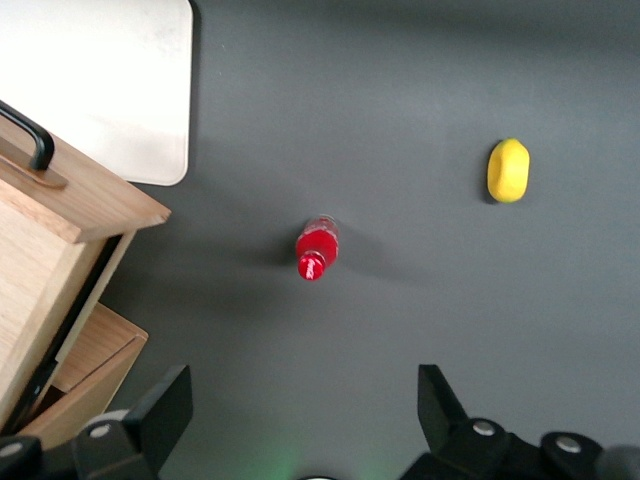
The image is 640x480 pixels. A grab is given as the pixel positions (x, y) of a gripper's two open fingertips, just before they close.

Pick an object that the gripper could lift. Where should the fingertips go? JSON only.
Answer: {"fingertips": [[289, 251], [338, 259]]}

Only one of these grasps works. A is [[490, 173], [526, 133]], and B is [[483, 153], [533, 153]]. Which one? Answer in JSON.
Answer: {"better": "B", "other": "finger_hits_object"}

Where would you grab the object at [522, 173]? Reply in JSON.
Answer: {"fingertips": [[477, 188], [534, 158]]}

